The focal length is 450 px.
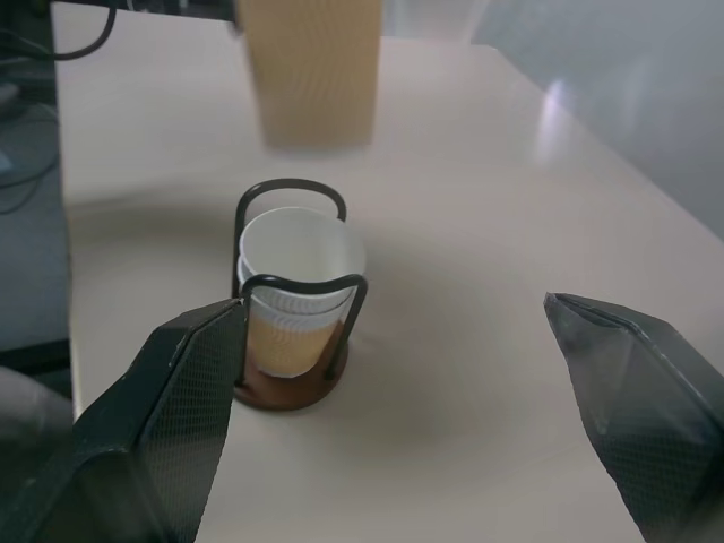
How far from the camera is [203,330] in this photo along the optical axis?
0.08 meters

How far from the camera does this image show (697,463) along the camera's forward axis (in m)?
0.06

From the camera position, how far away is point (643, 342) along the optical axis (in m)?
0.07

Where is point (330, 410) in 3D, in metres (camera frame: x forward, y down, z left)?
(0.310, 0.097, 0.018)

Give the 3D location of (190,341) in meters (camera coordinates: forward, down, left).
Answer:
(0.073, 0.011, 0.027)

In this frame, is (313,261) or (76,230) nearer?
(313,261)

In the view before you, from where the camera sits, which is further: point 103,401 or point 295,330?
point 295,330

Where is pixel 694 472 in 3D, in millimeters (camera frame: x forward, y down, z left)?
(61, 28, -46)

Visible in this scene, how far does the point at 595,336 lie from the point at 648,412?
17 mm

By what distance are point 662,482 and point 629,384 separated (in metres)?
0.01

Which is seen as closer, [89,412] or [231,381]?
[89,412]

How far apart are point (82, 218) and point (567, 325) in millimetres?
392

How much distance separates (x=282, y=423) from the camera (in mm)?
295

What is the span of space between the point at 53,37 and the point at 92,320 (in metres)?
0.41

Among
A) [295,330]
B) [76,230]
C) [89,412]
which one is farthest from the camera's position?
[76,230]

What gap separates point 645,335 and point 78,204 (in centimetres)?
42.3

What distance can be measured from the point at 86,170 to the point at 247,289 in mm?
277

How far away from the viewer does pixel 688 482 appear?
0.06m

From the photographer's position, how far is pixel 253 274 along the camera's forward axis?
235 millimetres

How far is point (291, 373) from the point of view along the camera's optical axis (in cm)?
29.9

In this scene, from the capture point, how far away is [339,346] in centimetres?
30.5

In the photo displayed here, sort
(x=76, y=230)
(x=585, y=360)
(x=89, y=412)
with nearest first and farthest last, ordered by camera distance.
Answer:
(x=89, y=412) < (x=585, y=360) < (x=76, y=230)

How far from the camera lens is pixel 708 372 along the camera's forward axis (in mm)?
65
